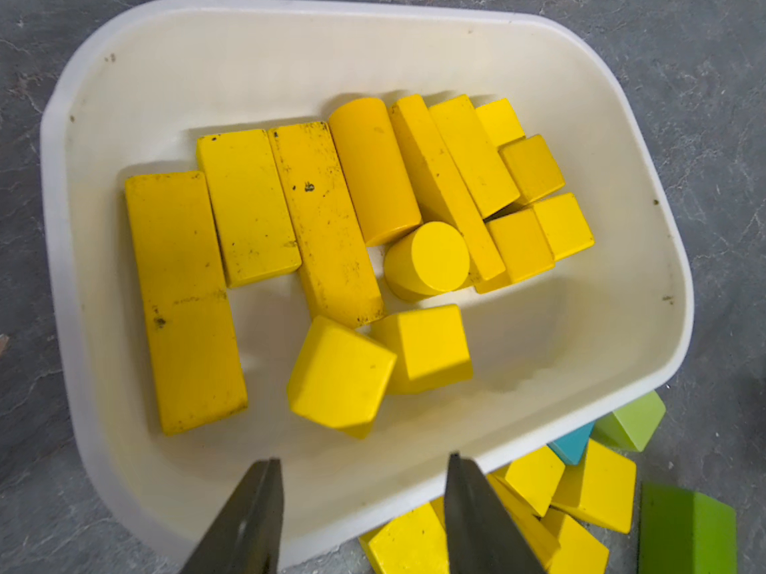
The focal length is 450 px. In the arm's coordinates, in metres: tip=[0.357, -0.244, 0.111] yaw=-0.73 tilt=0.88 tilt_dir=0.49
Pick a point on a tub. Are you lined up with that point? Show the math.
Tub: at (338, 26)
Going straight down, the gripper lands at: (269, 448)
Gap right in the picture ≈ 0.004 m
Gap up in the picture ≈ 0.144 m
Picture right, in the arm's axes = (cos(yaw), sin(yaw)) = (cos(-0.73), sin(-0.73)) = (0.745, -0.667)
Picture up, in the arm's axes = (-sin(yaw), cos(yaw)) = (0.667, 0.745)
Move = gap right × picture right + gap up × picture up = 0.004 × (0.745, -0.667) + 0.144 × (0.667, 0.745) = (0.099, 0.105) m
Goal = tip + move = (0.357, -0.244) + (0.099, 0.105) = (0.456, -0.139) m
Length of the move = √(0.099² + 0.105²) = 0.144 m
Lined up (within 0.02 m)? 0.144 ≥ 0.02, so no
